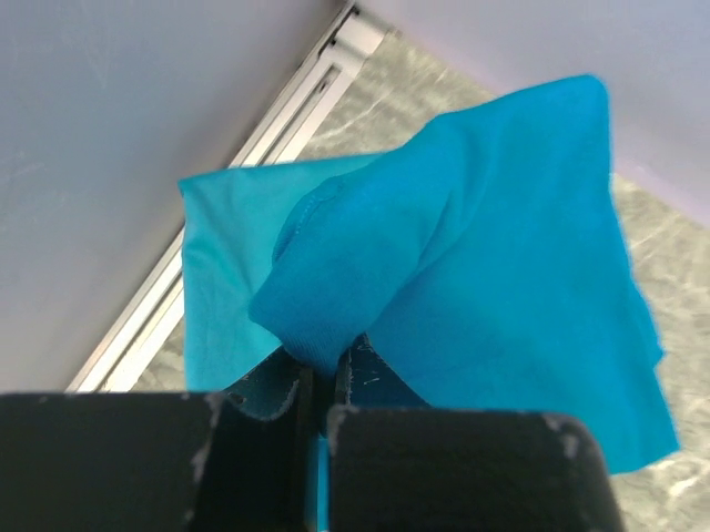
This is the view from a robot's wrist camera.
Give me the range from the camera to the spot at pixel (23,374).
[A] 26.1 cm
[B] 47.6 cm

A

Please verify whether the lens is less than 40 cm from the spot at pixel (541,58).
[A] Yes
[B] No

A

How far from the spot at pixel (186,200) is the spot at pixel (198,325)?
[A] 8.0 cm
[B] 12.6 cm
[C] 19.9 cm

A

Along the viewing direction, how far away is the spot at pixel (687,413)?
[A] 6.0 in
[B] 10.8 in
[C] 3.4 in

B

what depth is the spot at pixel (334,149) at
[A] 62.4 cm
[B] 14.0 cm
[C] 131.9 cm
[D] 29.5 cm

D

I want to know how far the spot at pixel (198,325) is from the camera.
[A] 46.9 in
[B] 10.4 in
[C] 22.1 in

B

